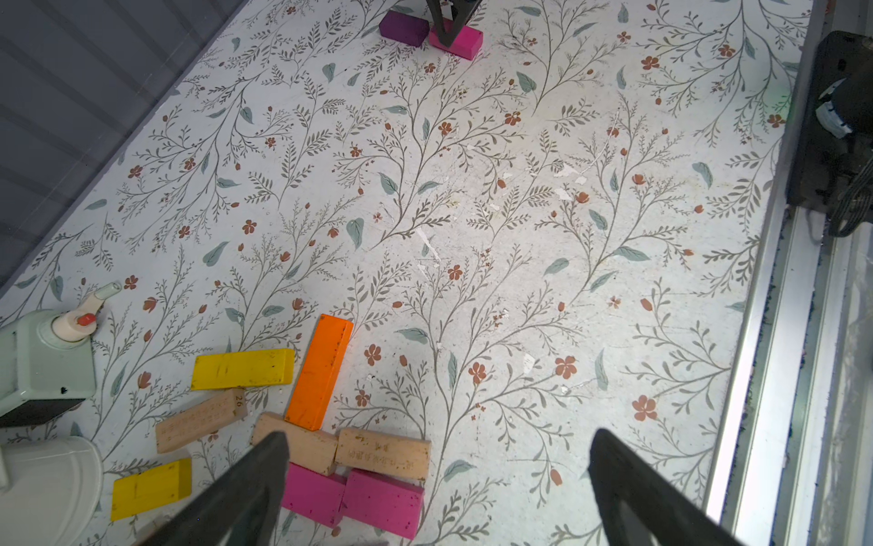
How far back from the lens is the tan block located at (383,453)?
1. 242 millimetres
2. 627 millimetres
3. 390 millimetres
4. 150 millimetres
1

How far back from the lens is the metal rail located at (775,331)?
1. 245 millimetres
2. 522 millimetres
1

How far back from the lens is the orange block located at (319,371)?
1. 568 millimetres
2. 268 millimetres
2

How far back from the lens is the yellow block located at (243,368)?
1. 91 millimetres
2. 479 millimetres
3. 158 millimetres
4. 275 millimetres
4

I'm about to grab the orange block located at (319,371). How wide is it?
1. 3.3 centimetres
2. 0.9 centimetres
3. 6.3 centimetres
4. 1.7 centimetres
1

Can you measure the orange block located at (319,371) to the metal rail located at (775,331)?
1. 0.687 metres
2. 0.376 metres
2

